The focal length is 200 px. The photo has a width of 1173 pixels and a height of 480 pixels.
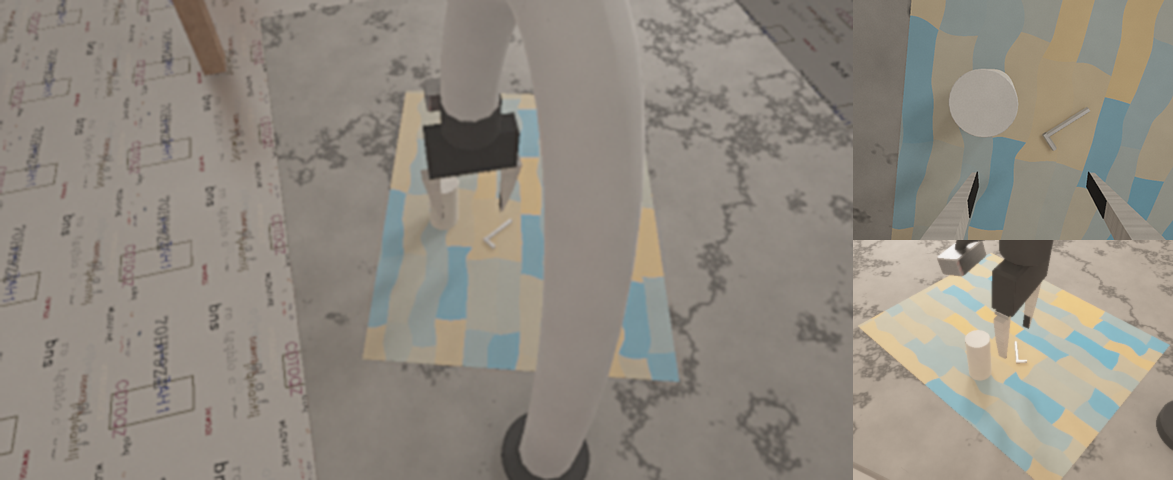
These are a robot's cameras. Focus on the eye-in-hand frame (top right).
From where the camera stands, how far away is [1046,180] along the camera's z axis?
211 mm

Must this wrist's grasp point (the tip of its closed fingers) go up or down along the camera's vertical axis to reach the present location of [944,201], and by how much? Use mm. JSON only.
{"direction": "down", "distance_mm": 49}

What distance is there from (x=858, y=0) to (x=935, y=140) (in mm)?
133

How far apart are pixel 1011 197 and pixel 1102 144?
0.109 m

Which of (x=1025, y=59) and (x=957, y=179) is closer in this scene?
(x=1025, y=59)

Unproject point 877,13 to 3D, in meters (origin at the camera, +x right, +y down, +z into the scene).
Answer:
(-0.114, -0.089, 0.170)

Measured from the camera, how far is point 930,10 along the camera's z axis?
17.0 cm

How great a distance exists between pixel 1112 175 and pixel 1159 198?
61mm

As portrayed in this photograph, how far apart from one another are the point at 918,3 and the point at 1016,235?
24.7 cm

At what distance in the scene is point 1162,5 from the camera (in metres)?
0.173

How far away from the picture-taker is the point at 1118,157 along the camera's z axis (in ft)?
0.678

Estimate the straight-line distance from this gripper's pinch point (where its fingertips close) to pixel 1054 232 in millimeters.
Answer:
136

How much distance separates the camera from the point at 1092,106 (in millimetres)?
193

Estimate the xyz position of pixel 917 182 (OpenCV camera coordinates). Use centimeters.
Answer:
(-9.8, 6.4, 20.8)

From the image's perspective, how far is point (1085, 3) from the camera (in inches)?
6.75

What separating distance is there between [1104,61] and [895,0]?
186mm

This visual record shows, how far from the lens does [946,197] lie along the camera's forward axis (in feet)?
0.698

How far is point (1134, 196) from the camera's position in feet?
0.715

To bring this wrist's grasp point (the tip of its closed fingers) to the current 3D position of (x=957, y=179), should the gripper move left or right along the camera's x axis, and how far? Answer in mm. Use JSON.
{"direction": "left", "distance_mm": 69}

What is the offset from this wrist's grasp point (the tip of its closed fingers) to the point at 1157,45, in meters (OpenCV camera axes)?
(0.117, -0.104, 0.052)

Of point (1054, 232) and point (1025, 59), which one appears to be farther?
point (1054, 232)

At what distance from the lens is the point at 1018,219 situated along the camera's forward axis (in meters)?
0.221

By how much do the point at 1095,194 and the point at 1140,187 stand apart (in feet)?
0.452

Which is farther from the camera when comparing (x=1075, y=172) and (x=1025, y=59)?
(x=1075, y=172)

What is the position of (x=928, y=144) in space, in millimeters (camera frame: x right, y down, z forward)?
(-82, 24, 198)
